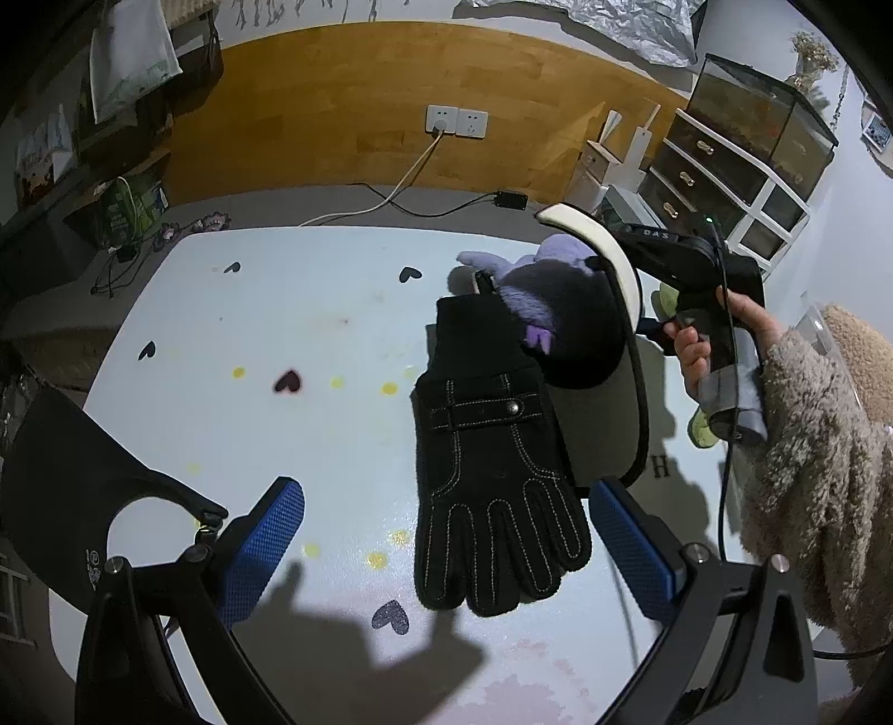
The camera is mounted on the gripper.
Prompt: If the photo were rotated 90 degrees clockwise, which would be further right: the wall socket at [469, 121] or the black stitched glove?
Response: the wall socket

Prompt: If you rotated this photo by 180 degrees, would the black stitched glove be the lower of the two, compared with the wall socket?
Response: no

